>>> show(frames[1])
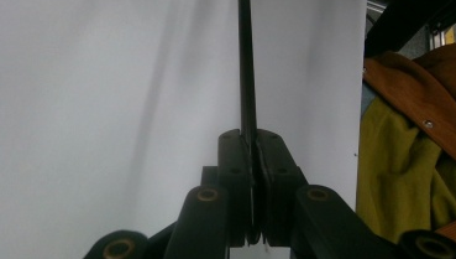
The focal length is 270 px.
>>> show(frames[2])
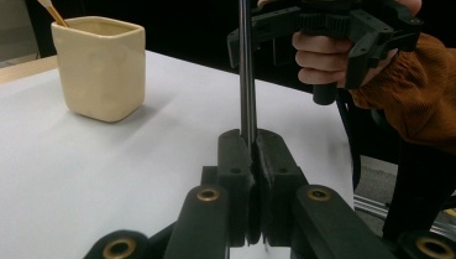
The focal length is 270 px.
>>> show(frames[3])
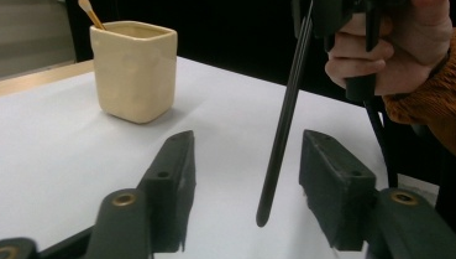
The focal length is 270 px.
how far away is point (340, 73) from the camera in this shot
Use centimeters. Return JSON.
{"value_cm": 23.2}
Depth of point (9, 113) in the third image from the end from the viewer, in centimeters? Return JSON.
{"value_cm": 14.8}
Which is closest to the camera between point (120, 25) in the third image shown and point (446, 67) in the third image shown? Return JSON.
{"value": "point (446, 67) in the third image shown"}
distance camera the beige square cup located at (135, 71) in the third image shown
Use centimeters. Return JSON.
{"value_cm": 30.3}
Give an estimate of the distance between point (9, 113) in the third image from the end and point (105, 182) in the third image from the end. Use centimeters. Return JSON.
{"value_cm": 6.8}
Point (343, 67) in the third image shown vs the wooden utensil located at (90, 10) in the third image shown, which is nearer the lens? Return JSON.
{"value": "point (343, 67) in the third image shown"}
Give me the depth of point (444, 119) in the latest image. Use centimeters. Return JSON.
{"value_cm": 27.8}
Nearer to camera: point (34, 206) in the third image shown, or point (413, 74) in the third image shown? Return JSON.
{"value": "point (34, 206) in the third image shown"}
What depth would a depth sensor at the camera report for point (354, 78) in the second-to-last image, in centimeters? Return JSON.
{"value_cm": 16.5}
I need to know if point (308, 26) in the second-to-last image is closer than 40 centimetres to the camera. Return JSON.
{"value": true}
